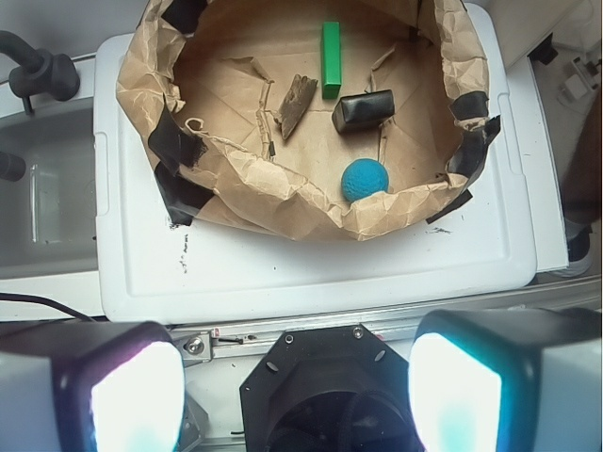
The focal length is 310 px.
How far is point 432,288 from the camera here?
0.918 ft

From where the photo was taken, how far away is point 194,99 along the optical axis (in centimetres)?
29.4

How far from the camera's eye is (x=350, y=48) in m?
0.289

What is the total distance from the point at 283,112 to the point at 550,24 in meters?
0.228

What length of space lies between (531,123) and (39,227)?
0.516m

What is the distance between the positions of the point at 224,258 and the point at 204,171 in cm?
10.5

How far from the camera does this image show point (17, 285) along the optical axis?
30.2 cm

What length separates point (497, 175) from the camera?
0.947ft

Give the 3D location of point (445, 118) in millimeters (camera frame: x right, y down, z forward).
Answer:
(138, -98, 264)

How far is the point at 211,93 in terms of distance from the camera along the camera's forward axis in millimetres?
295

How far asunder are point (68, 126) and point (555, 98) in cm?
51.4

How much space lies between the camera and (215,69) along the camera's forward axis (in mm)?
297

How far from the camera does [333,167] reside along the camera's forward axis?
0.942 feet

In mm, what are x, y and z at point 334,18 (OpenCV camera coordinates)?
(45, -199, 281)

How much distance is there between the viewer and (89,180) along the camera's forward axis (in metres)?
0.308

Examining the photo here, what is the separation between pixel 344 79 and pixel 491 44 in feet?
0.507

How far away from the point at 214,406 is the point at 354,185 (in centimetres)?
23.8

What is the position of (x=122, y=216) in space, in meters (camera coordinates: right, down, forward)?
(-0.155, -0.014, 0.291)
